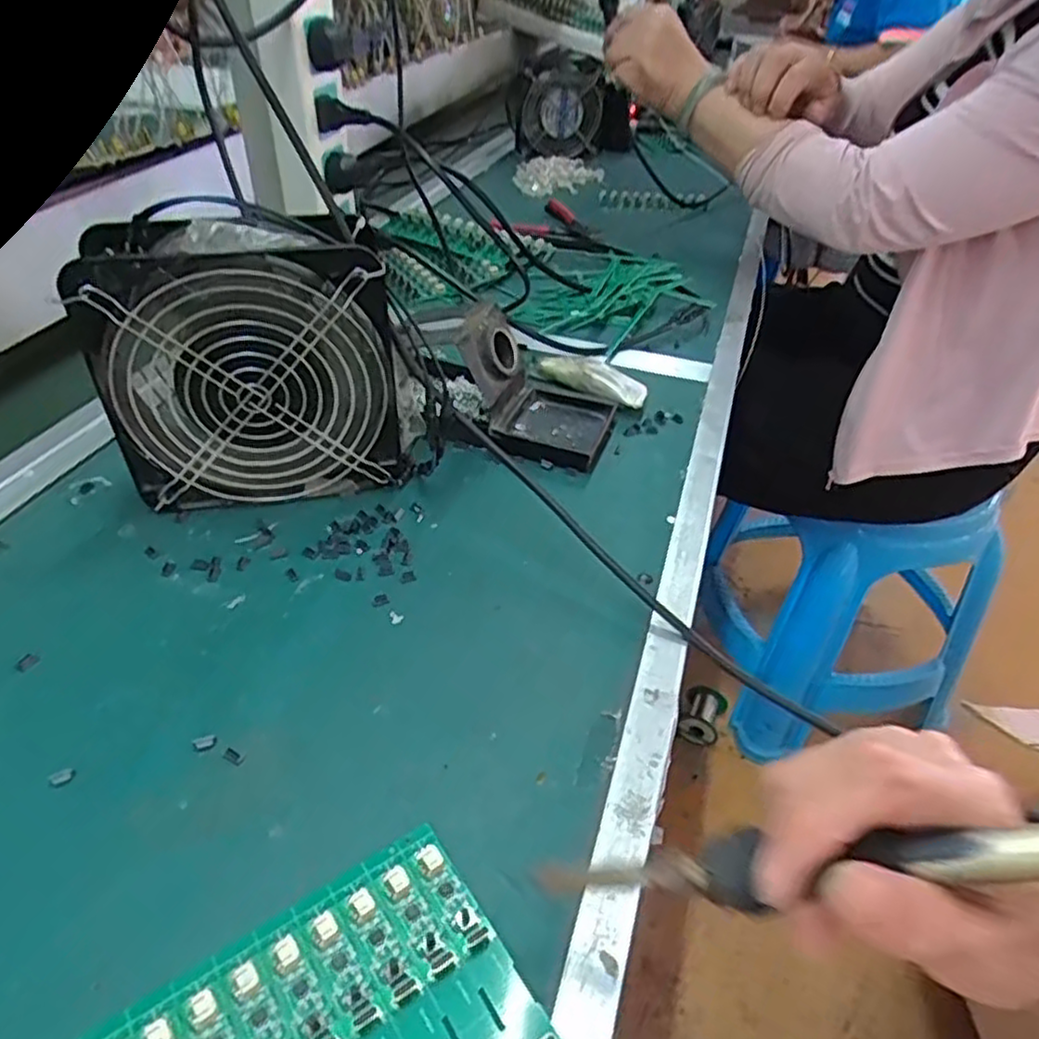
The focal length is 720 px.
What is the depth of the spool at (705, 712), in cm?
116.9
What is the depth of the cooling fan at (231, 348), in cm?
40.5
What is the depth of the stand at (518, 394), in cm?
48.4
